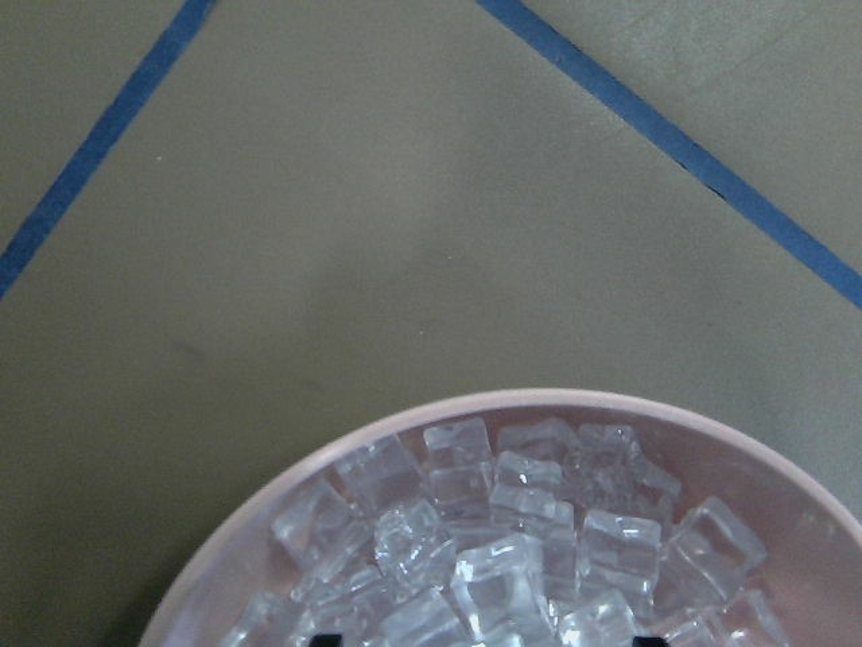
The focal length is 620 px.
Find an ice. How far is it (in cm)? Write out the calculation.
Pixel: (414, 546)
Endpoints: (394, 509), (432, 585)
Size in pixels = √((432 - 394)² + (585 - 509)²) = 85 px
Physical size ≈ 2.5 cm
Distance = focal length · physical size / size in pixels = 620 · 2.5 / 85 = 18.2 cm
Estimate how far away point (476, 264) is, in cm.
23.5
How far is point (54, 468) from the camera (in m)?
0.23
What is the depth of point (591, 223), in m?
0.23
